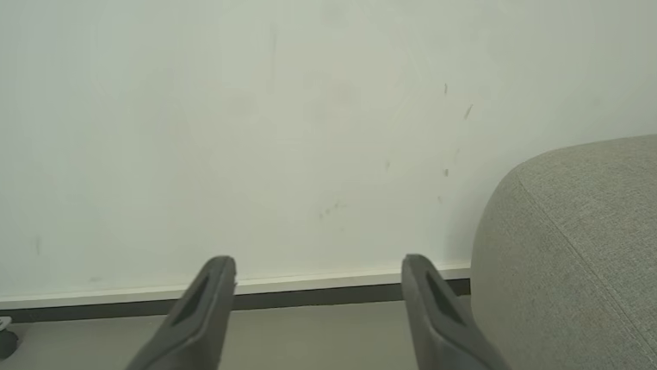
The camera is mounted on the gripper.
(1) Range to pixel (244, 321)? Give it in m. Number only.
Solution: 0.78
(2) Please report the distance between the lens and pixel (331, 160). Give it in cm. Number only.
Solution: 67
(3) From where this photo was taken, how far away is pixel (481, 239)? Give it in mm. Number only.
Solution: 530
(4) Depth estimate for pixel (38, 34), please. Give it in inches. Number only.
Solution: 25
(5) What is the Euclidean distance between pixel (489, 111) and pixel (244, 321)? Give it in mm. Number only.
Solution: 567
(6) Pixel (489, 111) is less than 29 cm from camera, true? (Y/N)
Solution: N.
